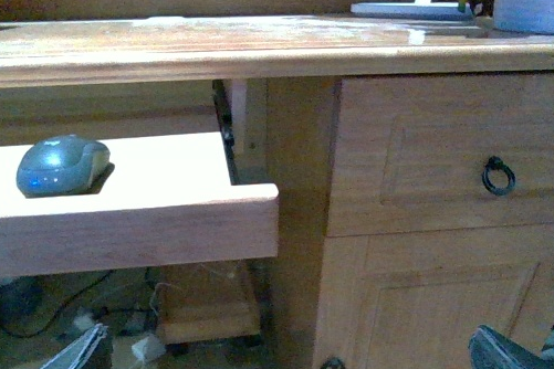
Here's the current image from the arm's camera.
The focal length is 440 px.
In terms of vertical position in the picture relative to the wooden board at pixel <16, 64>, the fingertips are further down.
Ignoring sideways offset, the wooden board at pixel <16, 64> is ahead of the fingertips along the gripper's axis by 0.350 m.
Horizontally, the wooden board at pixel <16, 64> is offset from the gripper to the left.
